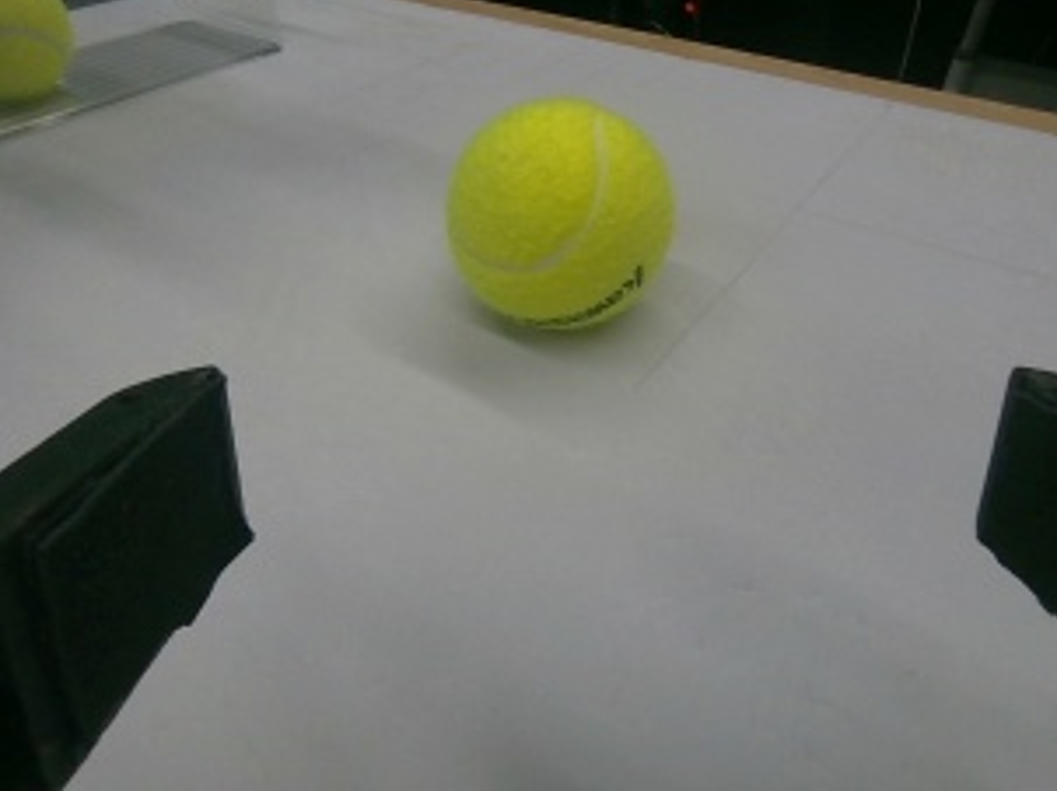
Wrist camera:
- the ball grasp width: 63 mm
